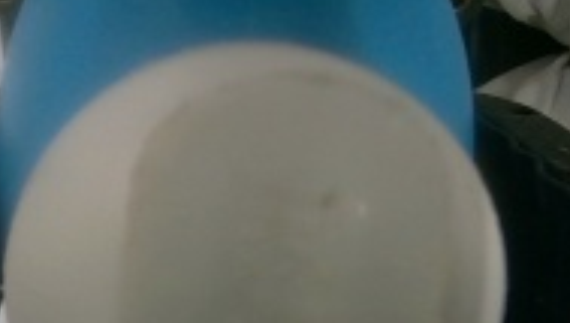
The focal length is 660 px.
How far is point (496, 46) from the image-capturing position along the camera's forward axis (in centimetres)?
57.1

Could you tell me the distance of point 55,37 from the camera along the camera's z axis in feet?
0.229

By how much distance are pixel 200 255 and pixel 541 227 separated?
49mm

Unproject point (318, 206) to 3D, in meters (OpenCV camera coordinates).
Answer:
(0.003, 0.004, 0.060)

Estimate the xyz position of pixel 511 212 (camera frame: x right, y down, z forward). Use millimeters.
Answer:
(29, 7, 94)

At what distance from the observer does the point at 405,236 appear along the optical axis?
0.202 ft

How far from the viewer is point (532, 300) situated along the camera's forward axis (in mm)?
90

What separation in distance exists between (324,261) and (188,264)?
0.012m

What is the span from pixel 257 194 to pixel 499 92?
1.682 feet

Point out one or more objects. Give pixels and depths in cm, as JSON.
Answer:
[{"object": "white cap", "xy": [254, 261], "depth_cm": 6.0}]

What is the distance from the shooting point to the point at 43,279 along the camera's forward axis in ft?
0.191

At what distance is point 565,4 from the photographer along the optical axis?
0.501m

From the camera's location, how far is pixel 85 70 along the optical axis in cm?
6.8

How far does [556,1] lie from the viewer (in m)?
0.500
